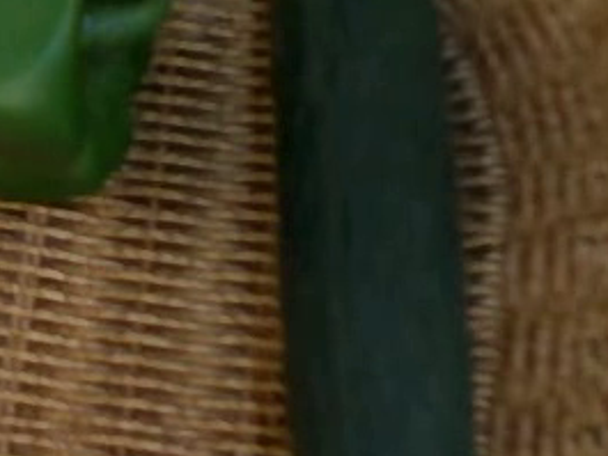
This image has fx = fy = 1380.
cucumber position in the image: (x=375, y=326)
